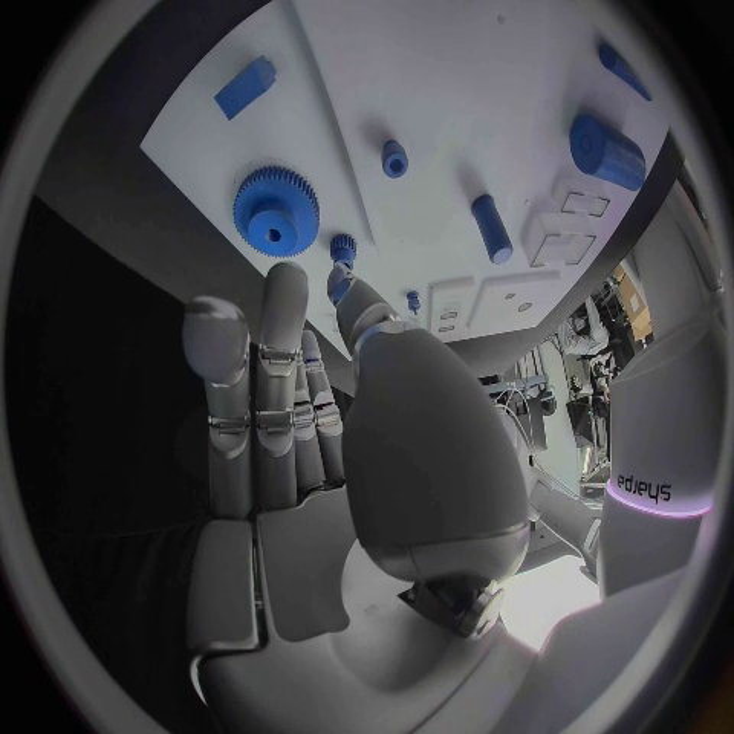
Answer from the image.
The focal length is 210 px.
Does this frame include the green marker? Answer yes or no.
no
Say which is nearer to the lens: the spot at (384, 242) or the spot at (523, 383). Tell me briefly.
It's the spot at (384, 242).
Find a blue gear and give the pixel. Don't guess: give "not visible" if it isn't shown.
(276, 207)
